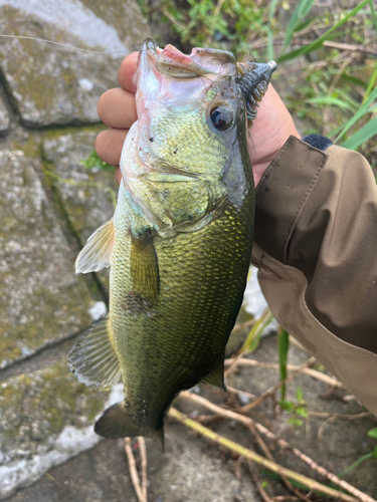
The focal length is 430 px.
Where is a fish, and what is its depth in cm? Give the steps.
Pixel: (175, 235)
Opposite edges: (136, 434), (208, 48)
Span in pixels = sqrt((208 - 136)**2 + (434 - 48)**2) = 393 px
Physical span ~ 30.0 cm
Distance = focal length * physical span / span in pixels = 430 * 30.0 / 393 = 32.8 cm
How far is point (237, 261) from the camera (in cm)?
33.2
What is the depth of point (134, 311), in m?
0.353
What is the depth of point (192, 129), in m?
0.323
